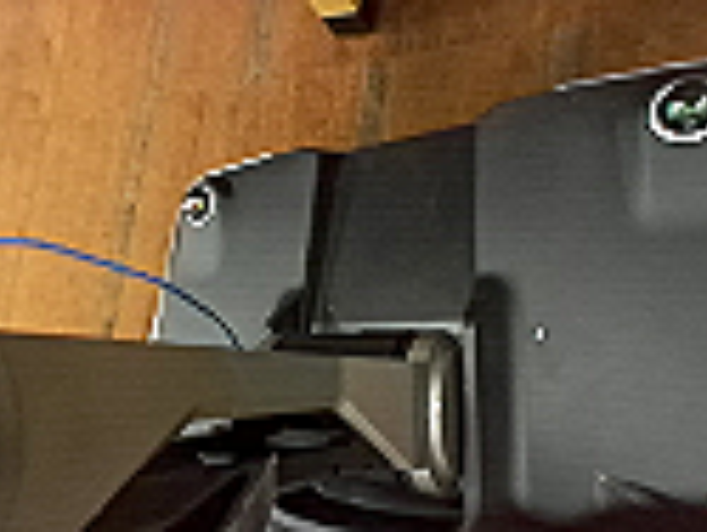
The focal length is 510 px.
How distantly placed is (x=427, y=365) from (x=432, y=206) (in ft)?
0.703

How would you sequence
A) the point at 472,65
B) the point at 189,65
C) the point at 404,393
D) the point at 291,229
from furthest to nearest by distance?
the point at 189,65 > the point at 472,65 > the point at 291,229 > the point at 404,393

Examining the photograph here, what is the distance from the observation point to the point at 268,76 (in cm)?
102.7

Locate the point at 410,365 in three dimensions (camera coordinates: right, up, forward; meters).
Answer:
(0.039, -0.068, 0.349)

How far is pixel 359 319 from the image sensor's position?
52.7 centimetres

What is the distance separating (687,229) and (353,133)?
23.91 inches

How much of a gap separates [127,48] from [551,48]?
105.0 centimetres

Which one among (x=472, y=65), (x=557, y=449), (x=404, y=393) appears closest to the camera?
(x=404, y=393)

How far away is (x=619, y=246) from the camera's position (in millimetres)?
403

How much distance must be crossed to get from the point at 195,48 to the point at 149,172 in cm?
30.2

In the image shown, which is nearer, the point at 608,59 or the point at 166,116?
the point at 608,59

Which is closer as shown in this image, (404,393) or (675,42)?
(404,393)

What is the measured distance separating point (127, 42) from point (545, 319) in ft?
4.289

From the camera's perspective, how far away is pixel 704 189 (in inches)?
15.22

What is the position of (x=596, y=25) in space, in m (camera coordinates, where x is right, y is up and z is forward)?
(0.349, 0.345, 0.729)

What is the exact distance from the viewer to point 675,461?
13.70 inches

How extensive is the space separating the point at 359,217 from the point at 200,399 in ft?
1.308

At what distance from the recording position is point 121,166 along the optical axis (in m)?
1.214

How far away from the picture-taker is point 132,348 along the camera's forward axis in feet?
0.603

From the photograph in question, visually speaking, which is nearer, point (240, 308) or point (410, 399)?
point (410, 399)

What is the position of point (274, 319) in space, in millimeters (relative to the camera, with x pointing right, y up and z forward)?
(-83, -57, 536)

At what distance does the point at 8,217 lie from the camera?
1.429 m

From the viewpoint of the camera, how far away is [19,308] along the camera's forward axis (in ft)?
4.316
